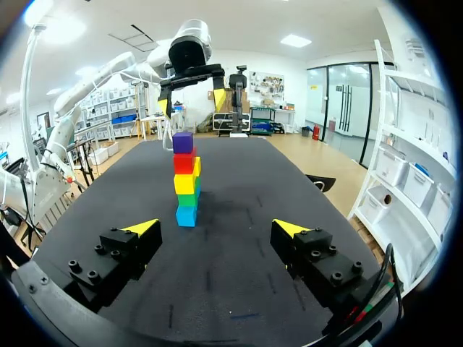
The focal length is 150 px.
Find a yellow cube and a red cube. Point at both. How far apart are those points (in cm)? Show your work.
Yellow cube: pixel (184, 182), depth ≈ 24.2 cm
Red cube: pixel (184, 162), depth ≈ 23.6 cm
Difference in the image plane ≈ 3.3 cm
Depth difference = 24.2 - 23.6 = 0.6 cm
Distance = sqrt(difference in the image plane^2 + depth difference^2) = sqrt(3.3^2 + 0.6^2) = 3.4 cm
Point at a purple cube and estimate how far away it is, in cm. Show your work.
Position in the image: (182, 140)
Edge pixels: (182, 132), (182, 153)
Span in pixels = 153 - 132 = 21 px
Physical span ≈ 3.3 cm
Distance = focal length * physical span / span in pixels = 150 * 3.3 / 21 = 23.6 cm
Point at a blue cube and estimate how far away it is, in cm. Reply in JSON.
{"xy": [185, 215], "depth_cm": 24.7}
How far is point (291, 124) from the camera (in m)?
4.523
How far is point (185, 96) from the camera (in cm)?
392.6
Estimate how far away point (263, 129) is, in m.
4.134
